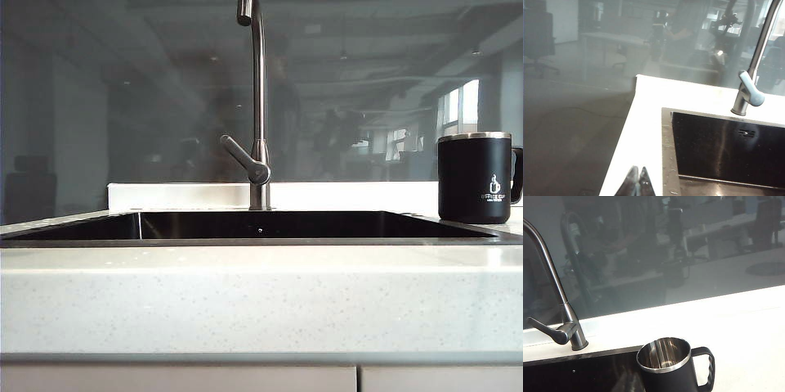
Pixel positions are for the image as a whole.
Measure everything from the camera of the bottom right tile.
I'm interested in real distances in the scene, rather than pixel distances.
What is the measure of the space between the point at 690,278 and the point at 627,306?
0.209 metres

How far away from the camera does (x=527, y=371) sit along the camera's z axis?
57.8 centimetres

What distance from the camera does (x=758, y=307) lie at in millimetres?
615

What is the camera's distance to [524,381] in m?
0.586

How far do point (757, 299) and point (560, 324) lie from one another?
1.971ft

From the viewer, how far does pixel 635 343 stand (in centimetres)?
58.8

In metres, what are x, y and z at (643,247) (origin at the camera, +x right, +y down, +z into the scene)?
(-0.030, -0.131, 0.611)

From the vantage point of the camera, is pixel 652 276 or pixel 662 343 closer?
pixel 662 343

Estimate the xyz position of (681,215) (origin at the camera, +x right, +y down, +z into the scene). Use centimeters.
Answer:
(7.4, -20.5, 57.5)

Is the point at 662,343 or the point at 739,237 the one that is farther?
the point at 739,237

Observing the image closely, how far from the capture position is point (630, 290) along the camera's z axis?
657 mm

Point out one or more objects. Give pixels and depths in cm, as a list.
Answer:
- mug (671, 382): 29.6 cm

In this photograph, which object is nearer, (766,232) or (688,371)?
(688,371)

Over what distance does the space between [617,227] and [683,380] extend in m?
0.447

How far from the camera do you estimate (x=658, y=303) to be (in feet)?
2.176

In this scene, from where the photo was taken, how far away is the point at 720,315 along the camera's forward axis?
0.632 metres

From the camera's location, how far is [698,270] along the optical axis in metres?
0.619

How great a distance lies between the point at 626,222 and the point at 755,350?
0.444 metres
